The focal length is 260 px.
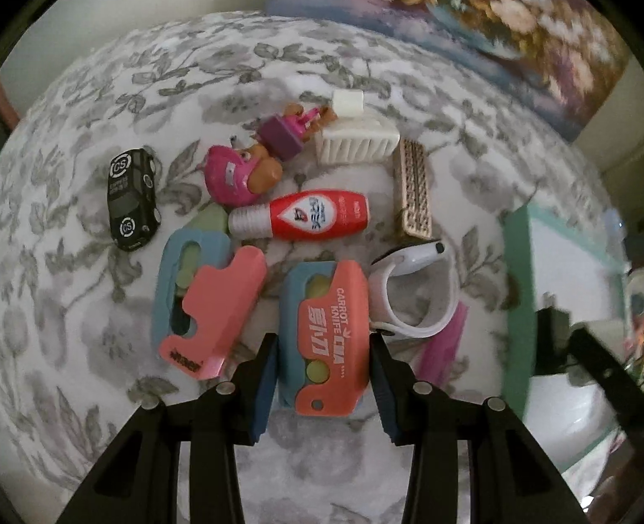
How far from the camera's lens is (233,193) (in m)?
0.124

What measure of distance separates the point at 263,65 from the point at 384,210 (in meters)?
0.193

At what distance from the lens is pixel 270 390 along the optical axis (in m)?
0.090

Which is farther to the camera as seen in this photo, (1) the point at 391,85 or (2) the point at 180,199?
(1) the point at 391,85

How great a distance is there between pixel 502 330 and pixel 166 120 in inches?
11.85

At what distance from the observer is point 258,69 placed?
0.631 ft

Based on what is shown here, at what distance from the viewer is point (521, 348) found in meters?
0.126

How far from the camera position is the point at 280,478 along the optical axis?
0.104m

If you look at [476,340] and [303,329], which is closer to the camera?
[303,329]

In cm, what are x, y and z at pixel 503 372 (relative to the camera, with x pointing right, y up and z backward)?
(13.2, -7.8, -13.8)

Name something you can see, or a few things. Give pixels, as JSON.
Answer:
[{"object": "floral cloth", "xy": [71, 280]}]

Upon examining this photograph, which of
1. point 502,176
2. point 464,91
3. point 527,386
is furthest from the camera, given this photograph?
point 464,91

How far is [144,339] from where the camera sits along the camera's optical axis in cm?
11.7

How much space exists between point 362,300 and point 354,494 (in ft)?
0.393

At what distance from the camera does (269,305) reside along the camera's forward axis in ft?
0.438

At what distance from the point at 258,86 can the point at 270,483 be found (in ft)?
0.913

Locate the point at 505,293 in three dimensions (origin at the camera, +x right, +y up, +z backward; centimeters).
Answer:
(13.8, -2.2, -15.6)

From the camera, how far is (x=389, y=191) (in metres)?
0.165
